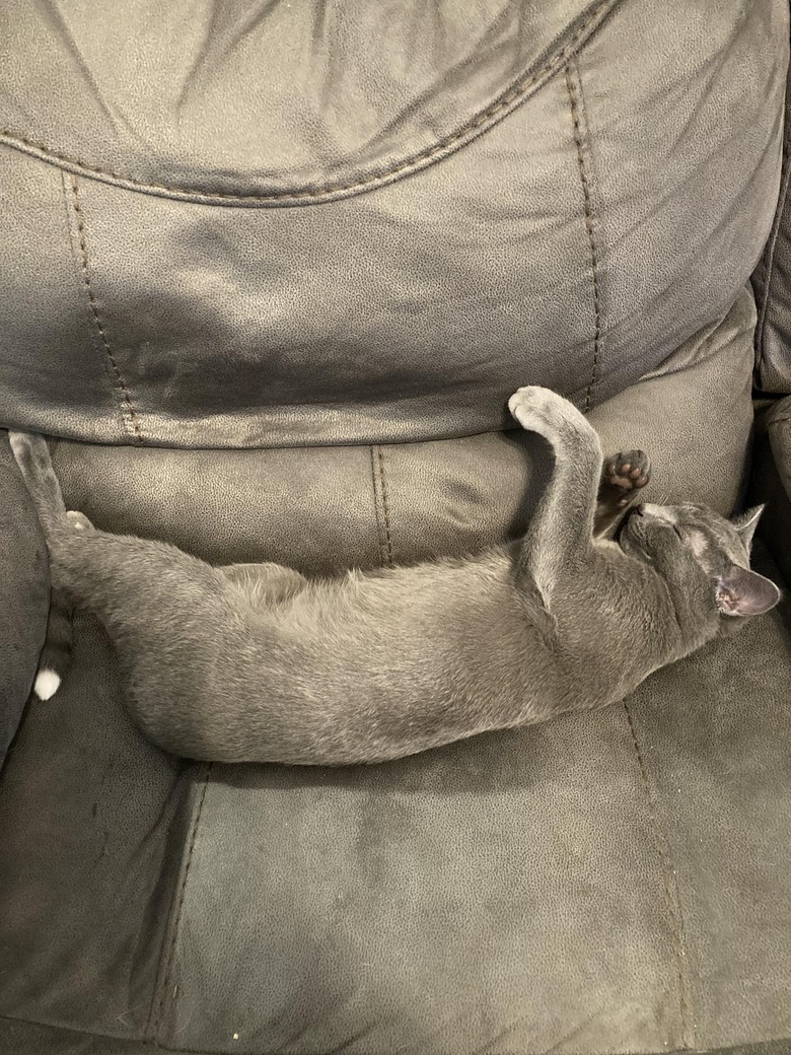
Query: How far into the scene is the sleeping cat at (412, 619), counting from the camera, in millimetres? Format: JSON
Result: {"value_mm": 680}
